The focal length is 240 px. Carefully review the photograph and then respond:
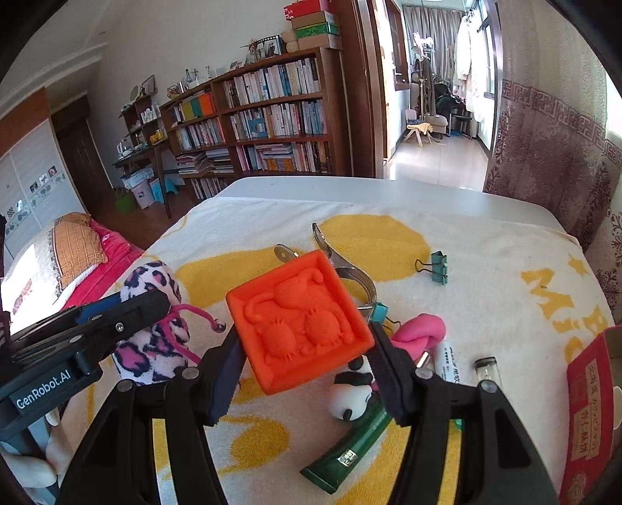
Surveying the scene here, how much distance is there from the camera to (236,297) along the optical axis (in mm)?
108

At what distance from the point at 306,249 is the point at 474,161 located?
3.21 meters

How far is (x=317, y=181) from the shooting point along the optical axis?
48.5 cm

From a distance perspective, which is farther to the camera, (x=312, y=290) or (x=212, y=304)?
(x=212, y=304)

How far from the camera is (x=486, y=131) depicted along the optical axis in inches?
92.77

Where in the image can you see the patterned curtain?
[560,155]

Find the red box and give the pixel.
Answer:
(591, 400)

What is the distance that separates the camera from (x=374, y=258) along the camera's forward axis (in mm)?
272

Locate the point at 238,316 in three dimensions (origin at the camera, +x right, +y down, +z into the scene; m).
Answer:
(-0.031, 0.023, 0.103)

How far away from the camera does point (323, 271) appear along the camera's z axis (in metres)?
0.11

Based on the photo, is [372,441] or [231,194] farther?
[231,194]

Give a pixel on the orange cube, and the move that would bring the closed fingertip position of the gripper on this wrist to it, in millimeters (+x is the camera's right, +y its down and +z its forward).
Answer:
(299, 315), offset (-4, -14, -27)

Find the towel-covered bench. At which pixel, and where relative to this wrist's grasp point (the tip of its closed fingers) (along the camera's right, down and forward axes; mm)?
(486, 249), offset (239, -57, 122)

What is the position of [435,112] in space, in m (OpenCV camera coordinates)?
(2.000, -2.364, 2.724)

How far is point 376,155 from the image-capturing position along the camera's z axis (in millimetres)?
1351

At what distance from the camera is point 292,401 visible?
0.529 feet

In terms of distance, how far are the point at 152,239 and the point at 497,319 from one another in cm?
226.8

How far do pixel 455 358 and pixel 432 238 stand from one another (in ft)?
0.57

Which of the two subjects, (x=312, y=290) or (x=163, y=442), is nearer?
(x=312, y=290)

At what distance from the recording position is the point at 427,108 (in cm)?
272.0

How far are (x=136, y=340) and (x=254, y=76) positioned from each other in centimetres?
155.2
